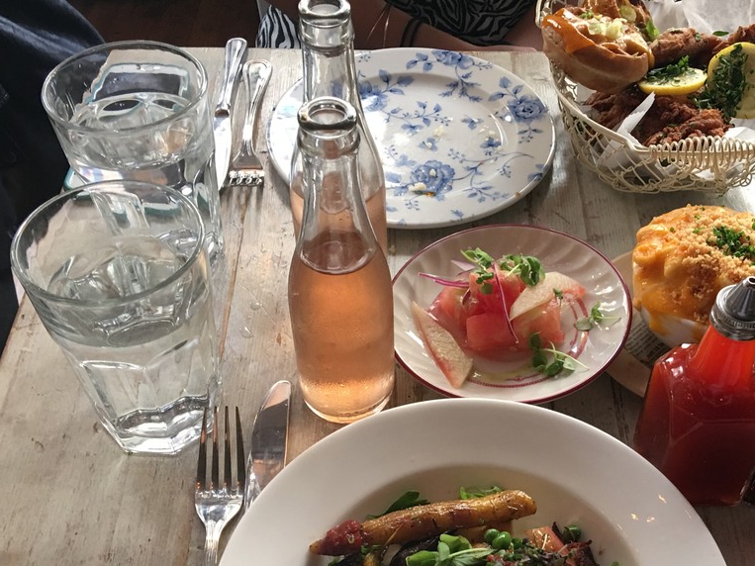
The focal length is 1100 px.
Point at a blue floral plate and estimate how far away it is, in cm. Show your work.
Position in the image: (440, 133)
Opposite edges: (276, 107), (552, 152)
Span in the image = √((552 − 276)² + (152 − 107)²) = 280 px
Actual span ≈ 20.8 cm
Distance = focal length × actual span ÷ span in the image = 1100 × 20.8 ÷ 280 = 81.7 cm
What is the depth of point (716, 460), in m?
0.565
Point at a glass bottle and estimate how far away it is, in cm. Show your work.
Position in the image: (338, 273)
Opposite edges: (324, 97), (350, 421)
Span in the image = √((350 − 324)² + (421 − 97)²) = 325 px
Actual span ≈ 17.0 cm
Distance = focal length × actual span ÷ span in the image = 1100 × 17.0 ÷ 325 = 57.5 cm
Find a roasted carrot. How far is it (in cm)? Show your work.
Position in the image: (424, 521)
Opposite edges: (309, 547), (531, 500)
Span in the image = √((531 − 309)² + (547 − 500)²) = 227 px
Actual span ≈ 11.3 cm
Distance = focal length × actual span ÷ span in the image = 1100 × 11.3 ÷ 227 = 54.8 cm
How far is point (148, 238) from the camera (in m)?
0.606
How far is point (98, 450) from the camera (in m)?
0.605
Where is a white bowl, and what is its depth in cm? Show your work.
Position in the image: (553, 260)
Opposite edges: (396, 313), (631, 310)
Span in the image = √((631 − 396)² + (313 − 310)²) = 235 px
Actual span ≈ 14.5 cm
Distance = focal length × actual span ÷ span in the image = 1100 × 14.5 ÷ 235 = 67.9 cm
